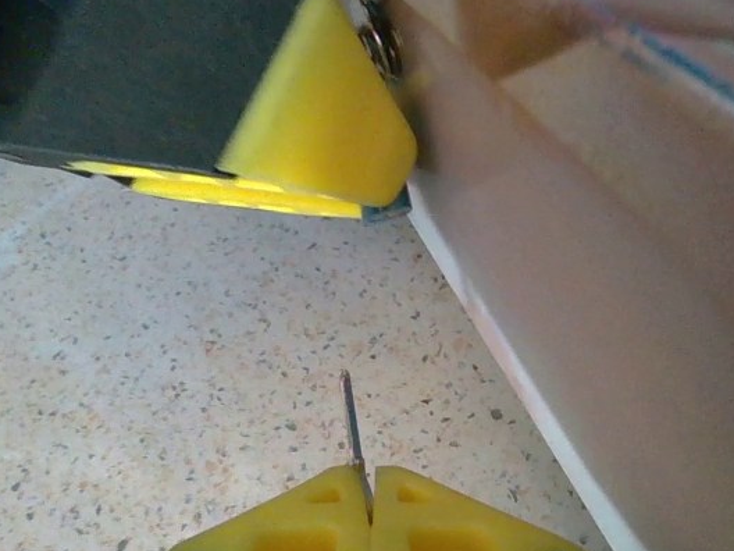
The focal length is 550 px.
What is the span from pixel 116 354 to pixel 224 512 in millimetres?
94

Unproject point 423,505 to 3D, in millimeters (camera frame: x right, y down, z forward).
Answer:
(8, 32, 76)

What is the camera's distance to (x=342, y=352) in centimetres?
19.9

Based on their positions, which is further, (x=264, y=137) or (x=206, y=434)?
(x=206, y=434)

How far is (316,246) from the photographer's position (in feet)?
0.755

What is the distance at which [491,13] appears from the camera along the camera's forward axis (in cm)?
7.8

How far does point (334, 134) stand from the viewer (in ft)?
0.323

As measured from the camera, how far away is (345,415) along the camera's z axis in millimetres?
185

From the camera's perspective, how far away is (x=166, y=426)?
0.207 meters

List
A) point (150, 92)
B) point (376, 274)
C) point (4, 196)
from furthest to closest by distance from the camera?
point (4, 196), point (376, 274), point (150, 92)

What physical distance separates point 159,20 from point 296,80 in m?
0.023

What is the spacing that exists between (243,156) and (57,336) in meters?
0.213

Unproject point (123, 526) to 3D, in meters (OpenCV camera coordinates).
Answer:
(-0.088, 0.090, 0.190)

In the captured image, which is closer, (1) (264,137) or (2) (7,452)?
(1) (264,137)

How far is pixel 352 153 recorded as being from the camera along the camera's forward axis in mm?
103

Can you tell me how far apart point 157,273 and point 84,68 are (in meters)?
0.179

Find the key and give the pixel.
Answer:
(351, 423)

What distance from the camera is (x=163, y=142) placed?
0.287 ft
